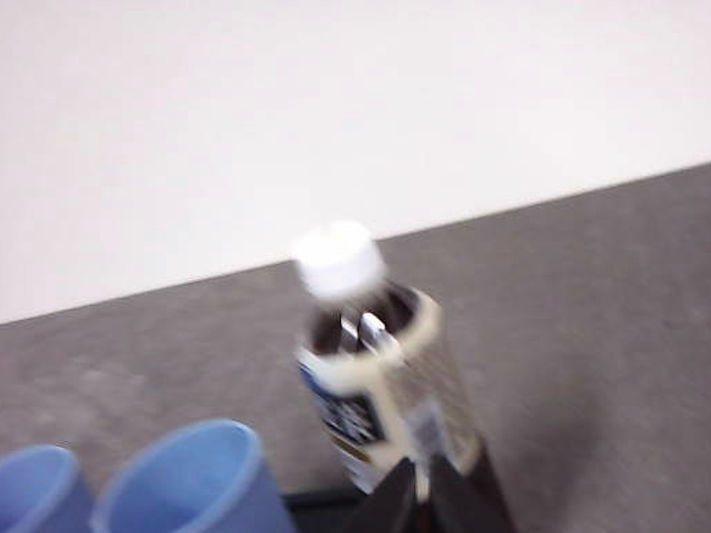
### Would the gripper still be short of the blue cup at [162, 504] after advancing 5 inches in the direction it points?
yes

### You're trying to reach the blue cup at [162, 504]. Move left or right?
left

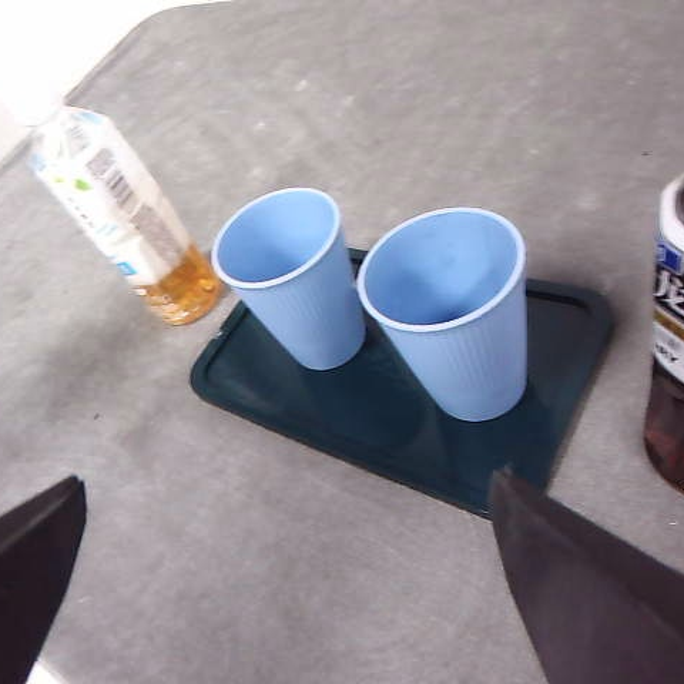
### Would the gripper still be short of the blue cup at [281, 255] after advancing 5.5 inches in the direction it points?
yes

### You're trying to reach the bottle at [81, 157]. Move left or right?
left

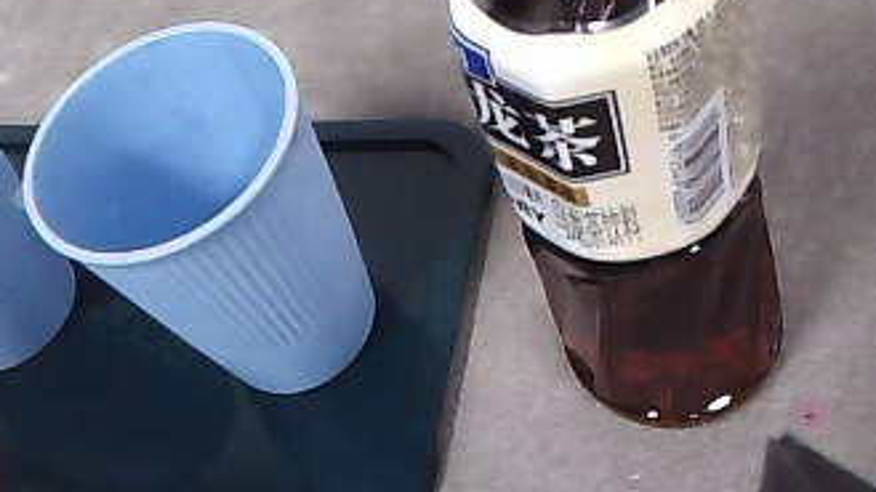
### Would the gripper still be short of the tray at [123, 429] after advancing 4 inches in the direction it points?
yes

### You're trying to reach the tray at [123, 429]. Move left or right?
left

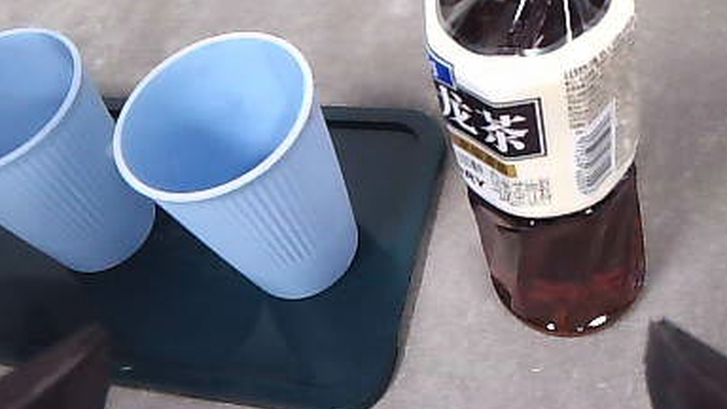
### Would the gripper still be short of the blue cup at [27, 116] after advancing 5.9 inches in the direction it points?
yes

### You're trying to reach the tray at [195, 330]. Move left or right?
left

